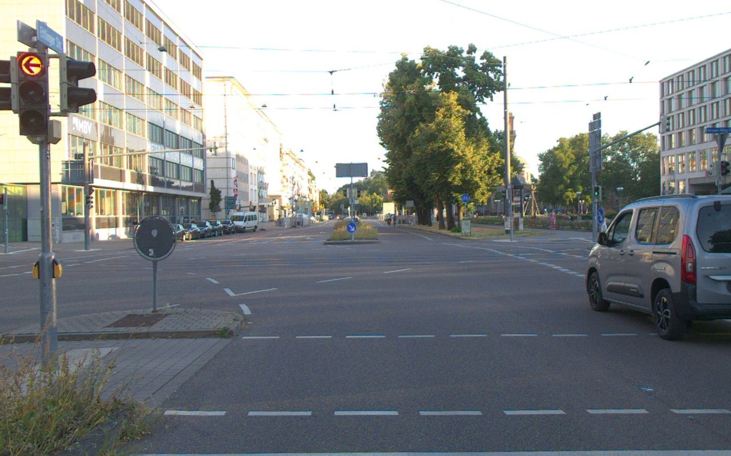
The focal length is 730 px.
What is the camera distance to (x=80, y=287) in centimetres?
1754

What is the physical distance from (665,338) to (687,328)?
61 cm

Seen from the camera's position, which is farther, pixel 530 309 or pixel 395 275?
pixel 395 275

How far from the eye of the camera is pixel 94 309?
43.6ft

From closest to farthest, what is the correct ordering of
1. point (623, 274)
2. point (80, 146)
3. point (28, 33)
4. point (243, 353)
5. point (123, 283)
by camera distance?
point (28, 33), point (243, 353), point (623, 274), point (123, 283), point (80, 146)

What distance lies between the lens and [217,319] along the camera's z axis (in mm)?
10720

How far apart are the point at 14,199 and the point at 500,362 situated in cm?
5015

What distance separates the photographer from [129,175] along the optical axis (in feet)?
221

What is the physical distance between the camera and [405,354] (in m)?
8.50

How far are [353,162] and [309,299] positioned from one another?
106ft

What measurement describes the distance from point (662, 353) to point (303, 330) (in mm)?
4704

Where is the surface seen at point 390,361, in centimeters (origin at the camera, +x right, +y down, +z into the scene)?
(28, 141, 815)

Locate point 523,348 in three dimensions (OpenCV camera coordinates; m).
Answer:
(1.92, 1.39, 8.93)

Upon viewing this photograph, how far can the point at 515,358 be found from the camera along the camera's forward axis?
27.3 feet

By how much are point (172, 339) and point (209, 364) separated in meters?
1.82

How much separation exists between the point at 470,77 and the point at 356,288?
5485 cm

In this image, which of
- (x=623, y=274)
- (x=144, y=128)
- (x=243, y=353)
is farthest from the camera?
(x=144, y=128)

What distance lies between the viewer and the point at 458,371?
300 inches

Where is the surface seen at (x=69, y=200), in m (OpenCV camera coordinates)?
(-22.13, -1.98, 55.15)

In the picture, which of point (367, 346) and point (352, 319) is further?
point (352, 319)

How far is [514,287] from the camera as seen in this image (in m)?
15.9

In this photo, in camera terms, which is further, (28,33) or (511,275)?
(511,275)

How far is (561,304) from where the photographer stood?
13.2 m
